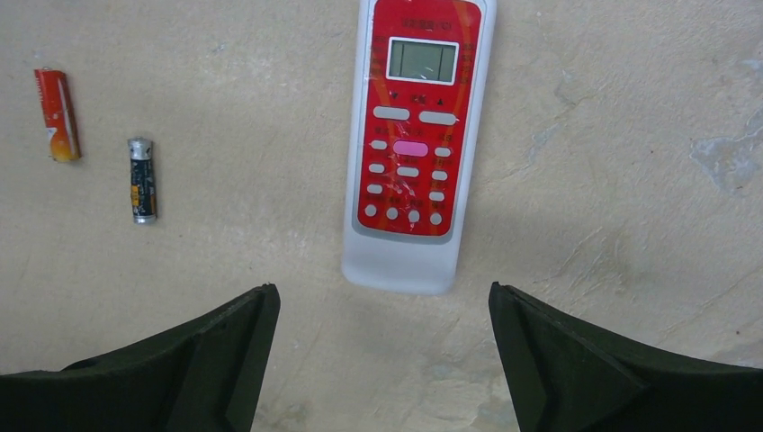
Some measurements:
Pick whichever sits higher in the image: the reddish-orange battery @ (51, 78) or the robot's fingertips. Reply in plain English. The reddish-orange battery @ (51, 78) is higher in the image.
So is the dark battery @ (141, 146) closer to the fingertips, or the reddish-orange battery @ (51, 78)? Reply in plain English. The dark battery is the nearer one.
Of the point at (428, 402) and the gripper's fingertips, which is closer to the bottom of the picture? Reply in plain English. The point at (428, 402) is closer to the bottom edge than the gripper's fingertips.
